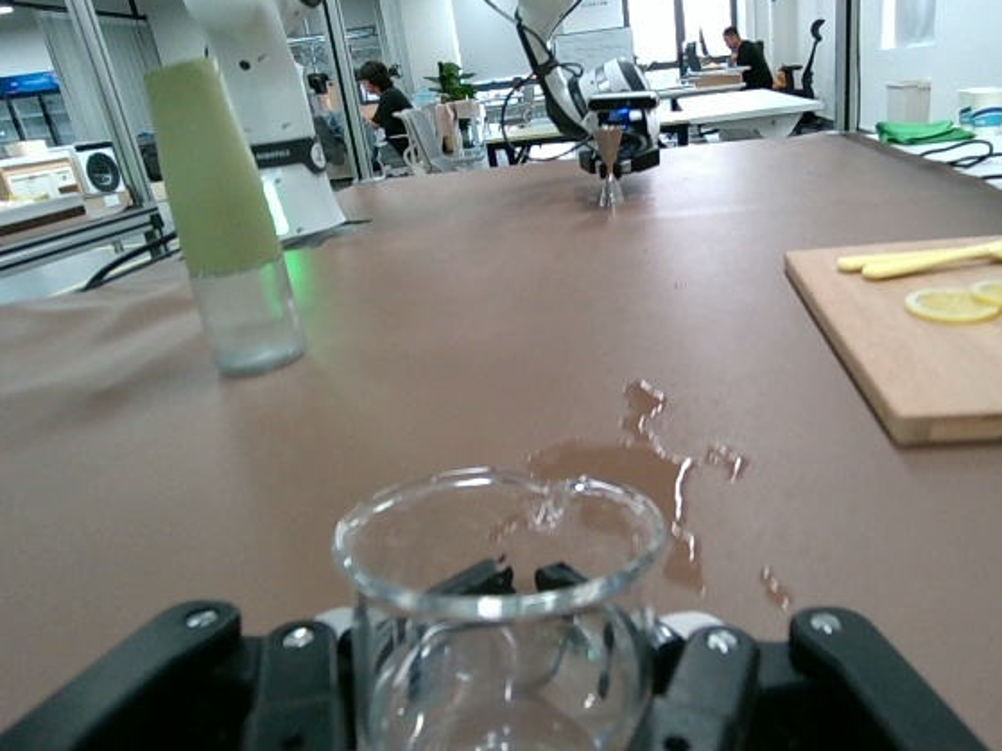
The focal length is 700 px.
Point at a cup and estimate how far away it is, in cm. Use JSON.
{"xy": [524, 662], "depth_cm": 12.3}
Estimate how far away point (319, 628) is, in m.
0.12
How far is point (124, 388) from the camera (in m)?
0.55
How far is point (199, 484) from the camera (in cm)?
39.2
